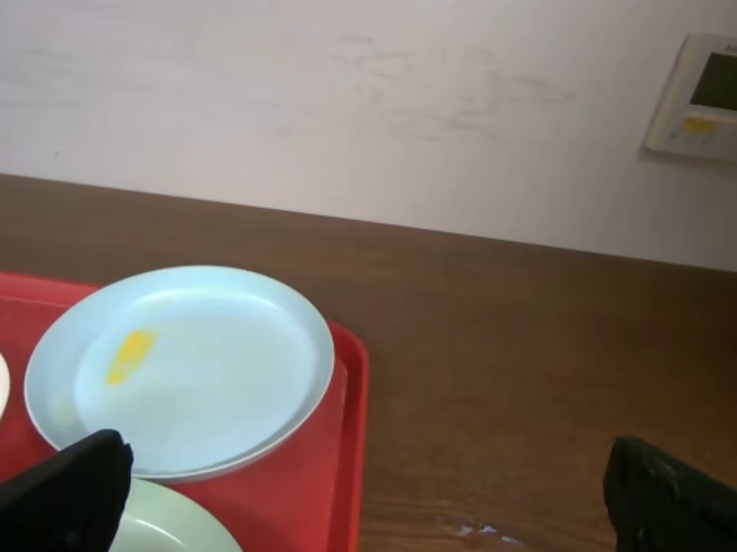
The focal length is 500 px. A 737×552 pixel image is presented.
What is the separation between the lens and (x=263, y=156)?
0.59 metres

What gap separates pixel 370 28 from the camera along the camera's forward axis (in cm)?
51.6

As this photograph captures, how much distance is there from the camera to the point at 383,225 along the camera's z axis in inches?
24.31

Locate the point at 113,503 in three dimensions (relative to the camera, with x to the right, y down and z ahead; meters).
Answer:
(-0.046, 0.041, 0.089)

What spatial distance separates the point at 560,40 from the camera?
20.43 inches

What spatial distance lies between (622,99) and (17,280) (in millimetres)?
611

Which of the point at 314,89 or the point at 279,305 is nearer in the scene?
the point at 279,305

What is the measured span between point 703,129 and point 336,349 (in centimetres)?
48.9

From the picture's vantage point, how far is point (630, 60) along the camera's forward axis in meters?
0.53

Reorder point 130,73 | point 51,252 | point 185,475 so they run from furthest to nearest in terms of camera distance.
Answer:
point 130,73 > point 51,252 > point 185,475

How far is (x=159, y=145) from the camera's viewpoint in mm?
582

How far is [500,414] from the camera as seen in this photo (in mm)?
358

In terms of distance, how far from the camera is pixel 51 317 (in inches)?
14.65

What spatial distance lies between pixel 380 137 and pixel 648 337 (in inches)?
13.72

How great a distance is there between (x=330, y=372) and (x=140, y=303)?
15.5cm

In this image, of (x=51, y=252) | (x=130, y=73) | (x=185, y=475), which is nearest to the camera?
(x=185, y=475)

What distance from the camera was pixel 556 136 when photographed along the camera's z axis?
0.57 m

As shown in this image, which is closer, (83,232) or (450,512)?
(450,512)

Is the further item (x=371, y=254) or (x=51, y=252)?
(x=371, y=254)

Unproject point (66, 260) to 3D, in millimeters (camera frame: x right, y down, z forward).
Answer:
(-274, -14, 449)

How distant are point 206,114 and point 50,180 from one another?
0.22 metres

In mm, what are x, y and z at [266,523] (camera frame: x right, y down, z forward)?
(-52, 128, 257)

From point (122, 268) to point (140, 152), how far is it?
200mm
